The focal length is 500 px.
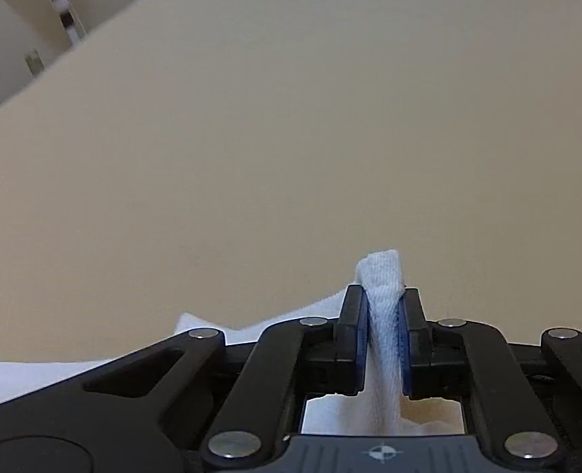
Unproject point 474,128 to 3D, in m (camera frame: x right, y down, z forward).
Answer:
(0.131, -0.077, 0.337)

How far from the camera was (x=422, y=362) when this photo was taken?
9.1 centimetres

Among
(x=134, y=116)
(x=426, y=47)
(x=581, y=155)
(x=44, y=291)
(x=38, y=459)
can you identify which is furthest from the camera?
(x=134, y=116)

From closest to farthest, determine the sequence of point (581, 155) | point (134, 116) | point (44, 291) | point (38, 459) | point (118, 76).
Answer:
point (38, 459) < point (581, 155) < point (44, 291) < point (134, 116) < point (118, 76)

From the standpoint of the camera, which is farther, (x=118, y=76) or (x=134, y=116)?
(x=118, y=76)

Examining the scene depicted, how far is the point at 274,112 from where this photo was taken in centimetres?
44.9

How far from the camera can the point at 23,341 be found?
310 millimetres

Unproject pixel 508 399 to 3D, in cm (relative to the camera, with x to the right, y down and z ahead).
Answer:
(3.2, 2.6, 6.8)

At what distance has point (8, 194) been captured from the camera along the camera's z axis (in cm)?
51.1

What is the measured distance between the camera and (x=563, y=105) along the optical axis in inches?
12.85

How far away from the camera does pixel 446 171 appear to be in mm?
311

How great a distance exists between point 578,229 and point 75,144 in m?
0.529

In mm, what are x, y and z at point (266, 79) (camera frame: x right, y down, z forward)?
(-30, -165, 518)

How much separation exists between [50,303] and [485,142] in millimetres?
327

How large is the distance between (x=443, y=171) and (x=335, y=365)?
0.244m

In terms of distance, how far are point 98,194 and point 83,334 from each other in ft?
0.564

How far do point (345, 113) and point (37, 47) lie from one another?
2052 millimetres

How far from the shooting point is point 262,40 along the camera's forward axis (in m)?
0.632

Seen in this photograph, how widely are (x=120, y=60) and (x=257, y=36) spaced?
0.292m

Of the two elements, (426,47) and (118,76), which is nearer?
(426,47)

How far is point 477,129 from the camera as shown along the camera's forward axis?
1.104 feet

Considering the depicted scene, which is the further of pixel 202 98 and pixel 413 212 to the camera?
pixel 202 98

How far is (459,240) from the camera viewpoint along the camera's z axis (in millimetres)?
261
